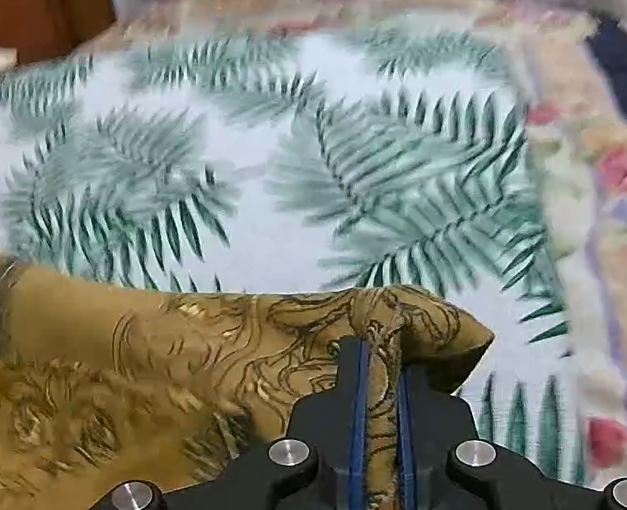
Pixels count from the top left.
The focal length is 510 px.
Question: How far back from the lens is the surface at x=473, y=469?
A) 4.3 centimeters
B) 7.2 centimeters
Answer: B

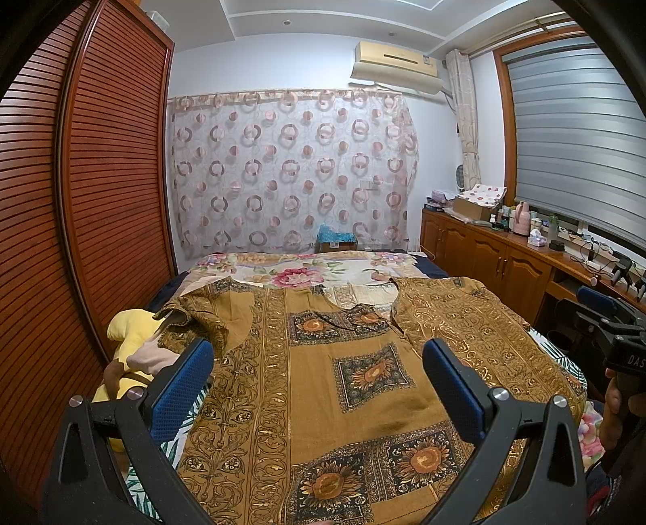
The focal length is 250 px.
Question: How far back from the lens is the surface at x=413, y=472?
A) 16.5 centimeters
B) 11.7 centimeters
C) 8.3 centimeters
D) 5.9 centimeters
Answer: A

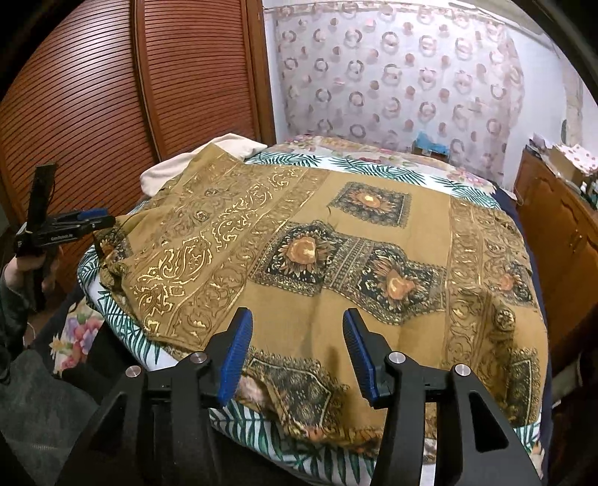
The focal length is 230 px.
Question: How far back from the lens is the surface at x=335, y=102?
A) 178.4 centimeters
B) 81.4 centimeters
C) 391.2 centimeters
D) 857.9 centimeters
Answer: A

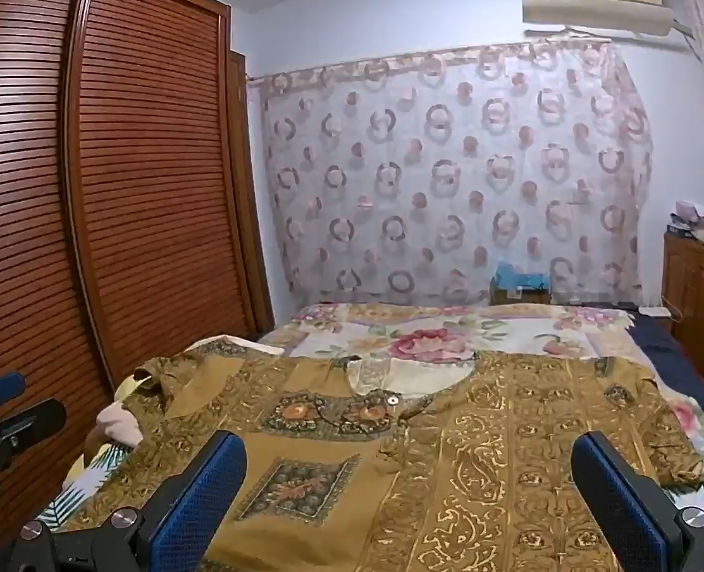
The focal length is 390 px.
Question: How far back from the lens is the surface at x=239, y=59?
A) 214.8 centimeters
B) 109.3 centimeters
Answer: A

